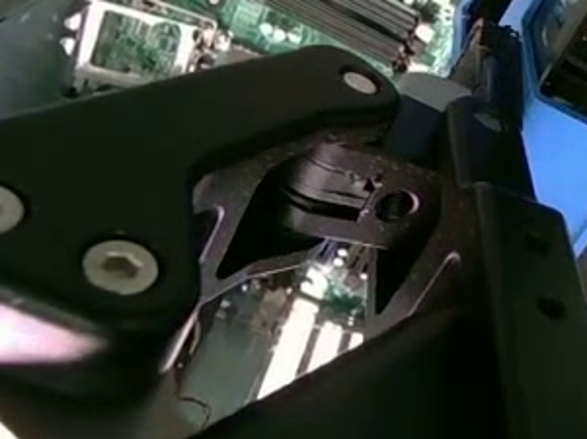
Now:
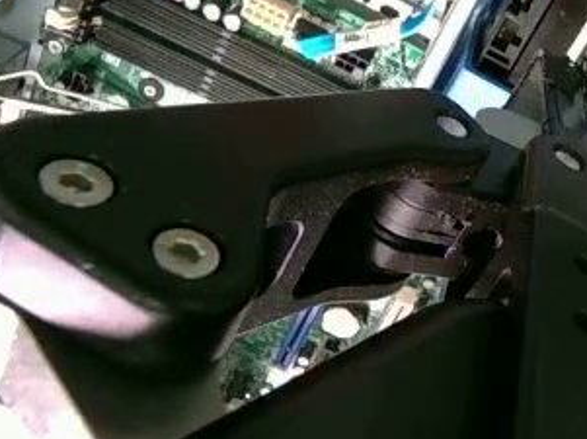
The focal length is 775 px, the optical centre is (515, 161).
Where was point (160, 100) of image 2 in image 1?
[222, 6]
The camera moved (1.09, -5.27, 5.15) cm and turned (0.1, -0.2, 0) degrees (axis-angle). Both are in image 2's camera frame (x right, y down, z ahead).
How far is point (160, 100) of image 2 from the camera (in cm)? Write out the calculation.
Same point in image 1: (222, 6)
Lens distortion: small
With the camera's turn undone = (222, 6) rotated by (-0.1, 0.2, 0) degrees = (225, 8)
Disparity in y = 8 - 100 = -92 px
Pixels from centre = 8 - 161 = -153 px
Depth = (focal length * move down - pixels from centre * move ahead) / disparity = (775 * (-5.27) - (-153) * 5.15) / (-92) = (-4084.25 - (-787.95)) / (-92) = -3296.3 / (-92) = 35.8 cm
